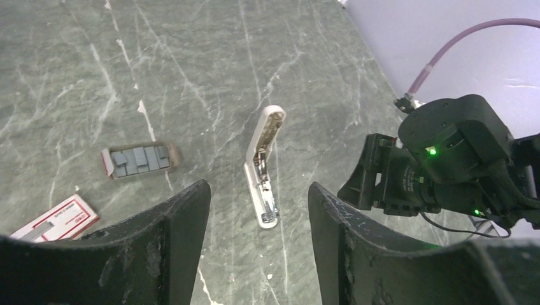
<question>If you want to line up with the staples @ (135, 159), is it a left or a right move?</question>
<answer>left</answer>
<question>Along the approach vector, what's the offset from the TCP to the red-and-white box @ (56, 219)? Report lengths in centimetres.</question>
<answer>4.4</answer>
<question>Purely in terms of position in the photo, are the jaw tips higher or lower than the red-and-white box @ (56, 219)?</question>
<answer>Higher.</answer>
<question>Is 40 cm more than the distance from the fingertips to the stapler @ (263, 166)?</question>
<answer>Yep.</answer>
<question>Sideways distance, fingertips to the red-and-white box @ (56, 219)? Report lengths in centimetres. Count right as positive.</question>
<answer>-21.8</answer>
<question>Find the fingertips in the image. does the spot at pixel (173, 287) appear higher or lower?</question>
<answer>Lower.</answer>
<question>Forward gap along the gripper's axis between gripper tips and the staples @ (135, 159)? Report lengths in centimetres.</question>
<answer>13.8</answer>
